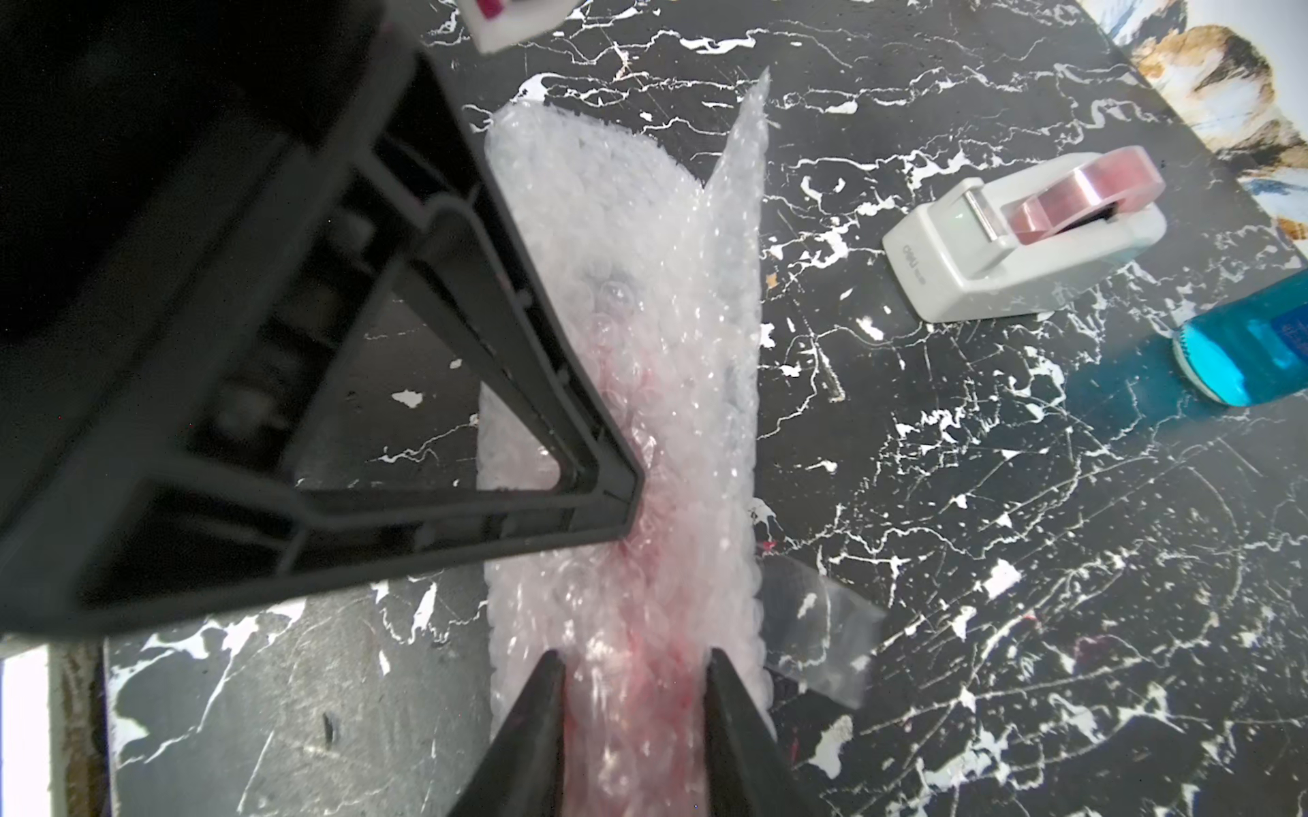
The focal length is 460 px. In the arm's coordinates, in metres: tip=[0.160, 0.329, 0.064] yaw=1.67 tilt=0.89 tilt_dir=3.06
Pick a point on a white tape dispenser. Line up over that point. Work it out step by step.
White tape dispenser: at (1020, 240)
Spot straight below the gripper: (639, 674)
Gap right in the picture ≈ 0.187 m
Gap up in the picture ≈ 0.166 m
Picture right, in the arm's axes = (cos(yaw), sin(yaw)) = (cos(1.67), sin(1.67)) = (-0.099, 0.995)
Picture up, in the arm's axes = (-sin(yaw), cos(yaw)) = (-0.995, -0.099)
Move = gap right × picture right + gap up × picture up = 0.187 × (-0.099, 0.995) + 0.166 × (-0.995, -0.099) = (-0.184, 0.170) m
New position = tip + move = (0.160, 0.329) + (-0.184, 0.170) = (-0.024, 0.499) m
Distance to move = √((-0.184)² + 0.170²) = 0.251 m
Lined up before moving (within 0.02 m)? 0.251 ≥ 0.02, so no
